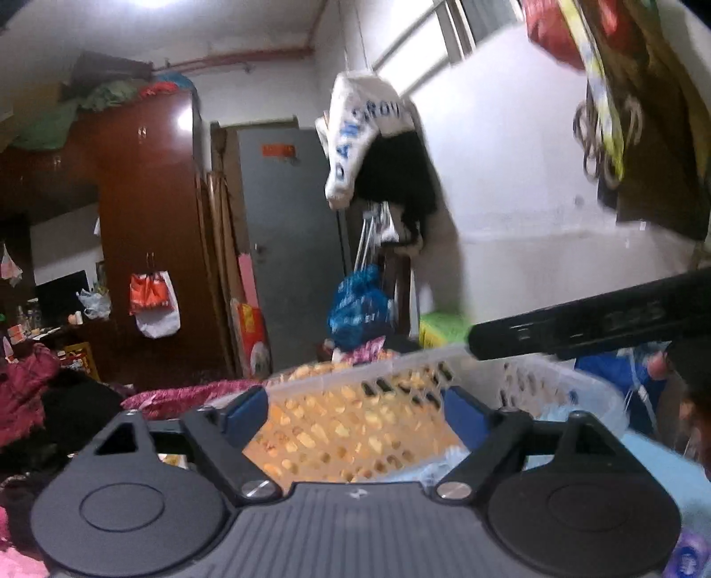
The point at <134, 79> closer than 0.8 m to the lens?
No
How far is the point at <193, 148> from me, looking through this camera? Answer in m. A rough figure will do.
About 1.9 m.
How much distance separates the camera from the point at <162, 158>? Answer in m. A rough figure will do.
1.8 m from the camera.
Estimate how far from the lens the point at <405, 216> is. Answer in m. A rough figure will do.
Roughly 1.3 m.
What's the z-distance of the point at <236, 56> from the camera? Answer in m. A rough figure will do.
Roughly 2.1 m.
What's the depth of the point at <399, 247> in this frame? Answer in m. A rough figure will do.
Around 1.4 m.
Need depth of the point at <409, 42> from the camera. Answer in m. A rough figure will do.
Estimated at 1.1 m.
